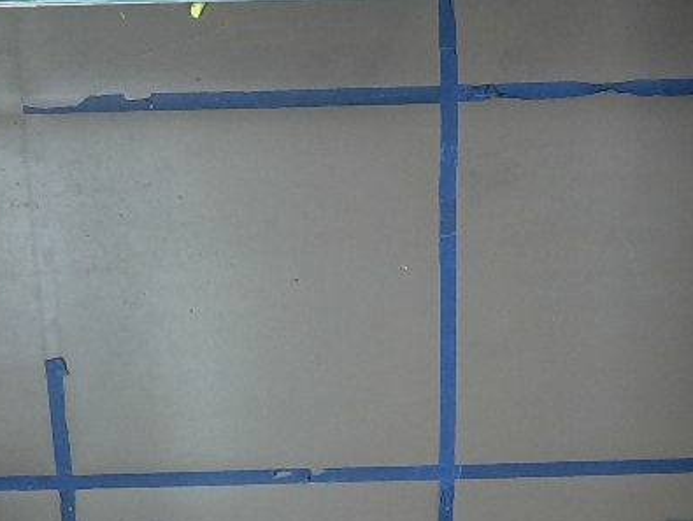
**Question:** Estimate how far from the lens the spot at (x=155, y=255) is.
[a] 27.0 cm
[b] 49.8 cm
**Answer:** b

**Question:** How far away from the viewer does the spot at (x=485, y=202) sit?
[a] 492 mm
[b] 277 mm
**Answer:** a

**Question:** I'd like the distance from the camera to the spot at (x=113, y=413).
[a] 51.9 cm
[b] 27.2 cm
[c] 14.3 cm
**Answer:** a

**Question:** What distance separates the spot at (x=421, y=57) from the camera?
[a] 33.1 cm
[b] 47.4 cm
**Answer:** b

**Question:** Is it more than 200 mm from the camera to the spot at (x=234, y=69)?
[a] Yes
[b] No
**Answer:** a

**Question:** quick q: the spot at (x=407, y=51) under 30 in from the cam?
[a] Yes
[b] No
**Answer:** a

